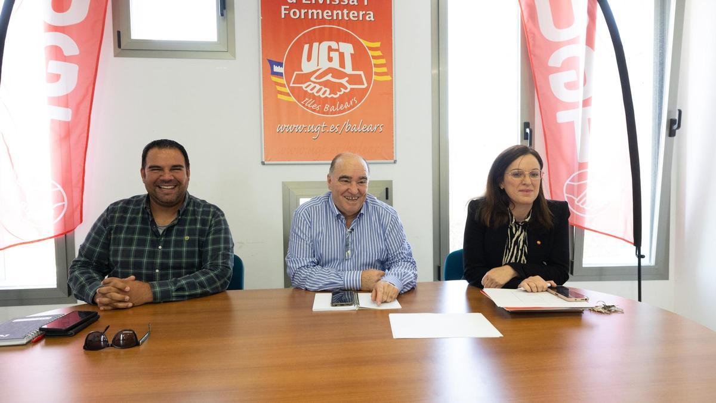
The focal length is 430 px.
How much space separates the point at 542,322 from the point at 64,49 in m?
3.05

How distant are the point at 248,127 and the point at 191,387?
218 centimetres

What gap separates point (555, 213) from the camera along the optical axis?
2.15 meters

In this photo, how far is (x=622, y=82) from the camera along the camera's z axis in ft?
8.48

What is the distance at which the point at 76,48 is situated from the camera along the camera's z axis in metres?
2.69

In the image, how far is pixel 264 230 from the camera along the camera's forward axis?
9.92 ft

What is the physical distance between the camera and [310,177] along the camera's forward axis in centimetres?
302

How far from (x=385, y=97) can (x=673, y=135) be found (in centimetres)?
212

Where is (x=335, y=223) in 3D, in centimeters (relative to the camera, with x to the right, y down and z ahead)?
(-12, 11, 225)

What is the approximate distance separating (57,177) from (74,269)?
3.53ft

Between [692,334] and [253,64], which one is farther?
[253,64]

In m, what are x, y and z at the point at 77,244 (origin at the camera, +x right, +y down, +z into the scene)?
(-1.89, 0.29, 2.92)

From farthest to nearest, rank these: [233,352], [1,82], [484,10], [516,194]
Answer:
[484,10] > [1,82] > [516,194] > [233,352]

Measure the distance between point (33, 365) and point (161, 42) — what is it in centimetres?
230

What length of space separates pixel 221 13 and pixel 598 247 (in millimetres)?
3224

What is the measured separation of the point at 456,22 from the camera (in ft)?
10.3

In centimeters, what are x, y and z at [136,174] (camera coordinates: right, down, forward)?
(-148, -18, 289)

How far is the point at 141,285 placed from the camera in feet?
5.53

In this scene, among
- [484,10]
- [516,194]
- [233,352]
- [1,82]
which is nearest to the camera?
[233,352]

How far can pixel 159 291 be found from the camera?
5.60 ft

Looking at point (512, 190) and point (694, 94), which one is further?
point (694, 94)

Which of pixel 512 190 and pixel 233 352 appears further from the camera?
pixel 512 190

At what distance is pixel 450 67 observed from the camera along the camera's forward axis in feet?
10.3
